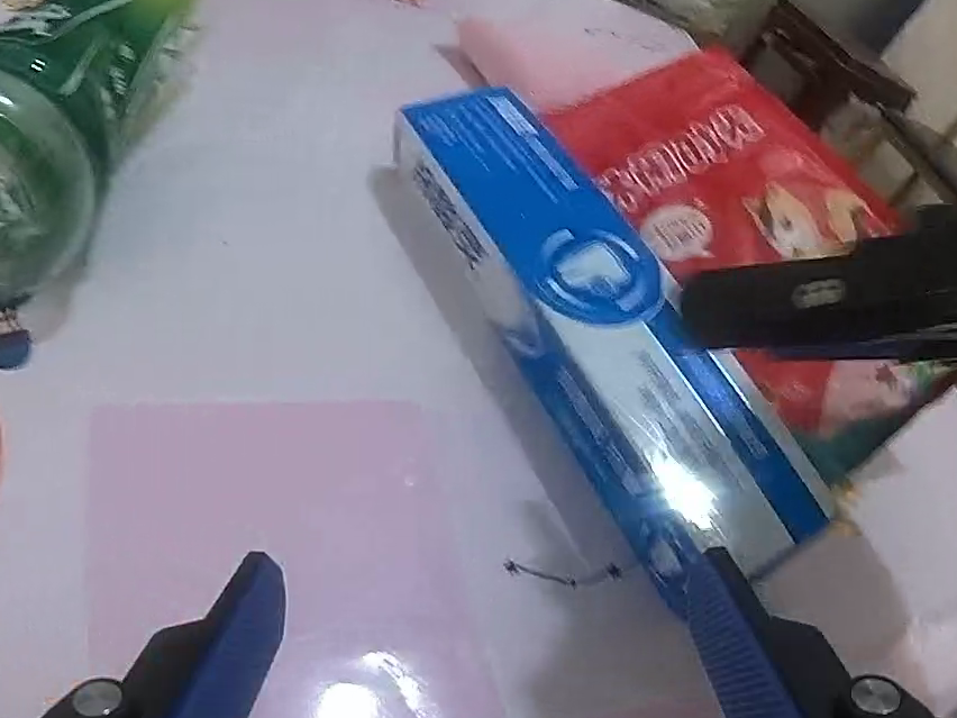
the blue toothpaste box width across:
6 cm
further back: the blue toothpaste box or the red snack bag:
the red snack bag
lens-to-green plastic bottle distance:
13 cm
